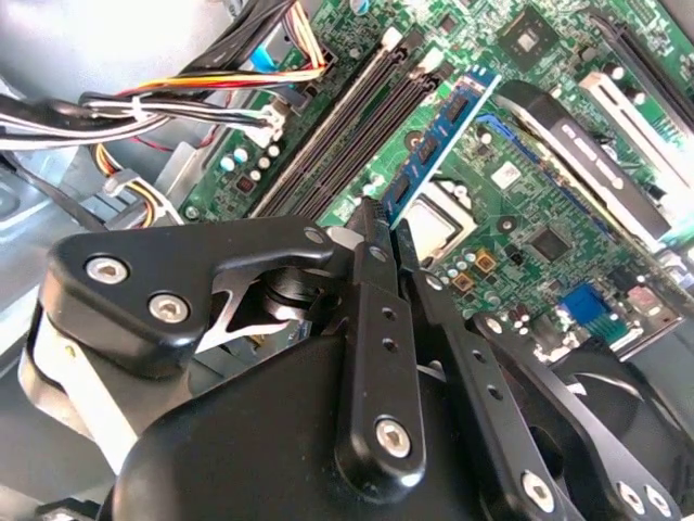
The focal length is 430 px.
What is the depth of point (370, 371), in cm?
7.6
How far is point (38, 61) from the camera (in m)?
0.24
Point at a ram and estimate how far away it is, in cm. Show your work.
Pixel: (445, 135)
Edges: (386, 213), (486, 70)
Apparent size = √((486 − 386)² + (213 − 70)²) = 174 px
Actual size ≈ 6.1 cm
Depth = focal length × actual size / apparent size = 430 × 6.1 / 174 = 15.1 cm
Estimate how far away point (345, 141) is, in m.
0.24
